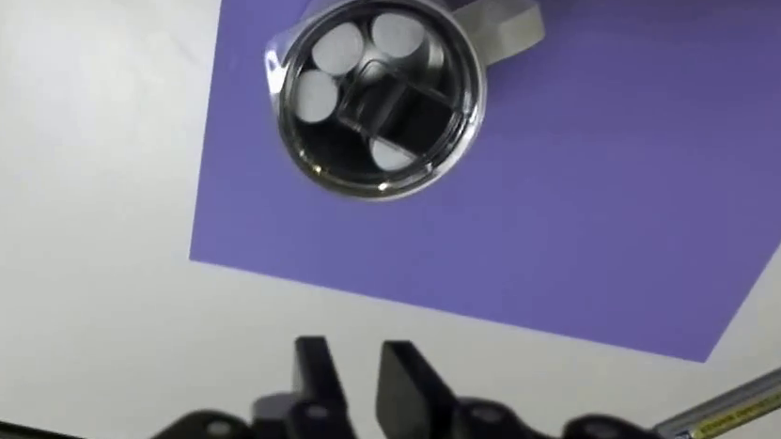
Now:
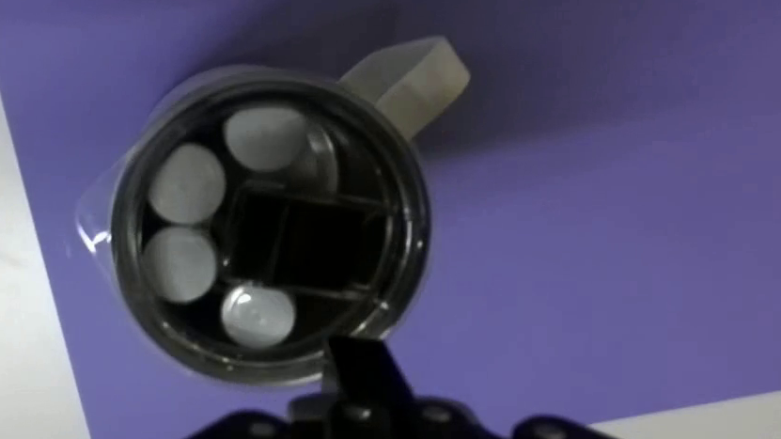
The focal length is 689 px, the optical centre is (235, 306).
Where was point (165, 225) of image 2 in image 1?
[315, 68]
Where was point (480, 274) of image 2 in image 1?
[513, 187]
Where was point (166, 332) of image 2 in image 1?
[291, 136]
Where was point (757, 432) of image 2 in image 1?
[666, 379]
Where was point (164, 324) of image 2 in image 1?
[292, 131]
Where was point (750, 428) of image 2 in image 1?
[663, 374]
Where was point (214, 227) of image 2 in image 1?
[343, 81]
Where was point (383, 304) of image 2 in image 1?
[429, 168]
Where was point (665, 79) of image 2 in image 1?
[709, 89]
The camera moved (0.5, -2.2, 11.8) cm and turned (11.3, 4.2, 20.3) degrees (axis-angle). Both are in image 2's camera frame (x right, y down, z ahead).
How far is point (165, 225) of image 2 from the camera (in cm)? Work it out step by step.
In image 1: (315, 68)
Lens distortion: small
Without the rotation = (315, 68) rotated by (-11.3, -4.2, -20.3) degrees = (203, 206)
Disparity in x = 203 - 165 = 38 px
Pixels from centre = 203 - 235 = -32 px
Depth = (focal length * move right - pixels from centre * move ahead) / disparity = (689 * 0.5 - (-32) * 11.8) / 38 = (344.5 - (-377.6)) / 38 = 722.1 / 38 = 19.0 cm
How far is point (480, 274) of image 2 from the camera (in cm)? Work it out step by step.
In image 1: (513, 187)
Lens distortion: small
Without the rotation = (513, 187) rotated by (-11.3, -4.2, -20.3) degrees = (418, 247)
Disparity in x = 418 - 480 = -62 px
Pixels from centre = 418 - 235 = 183 px
Depth = (focal length * move right - pixels from centre * move ahead) / disparity = (689 * 0.5 - 183 * 11.8) / (-62) = (344.5 - 2159.4) / (-62) = -1814.9 / (-62) = 29.3 cm
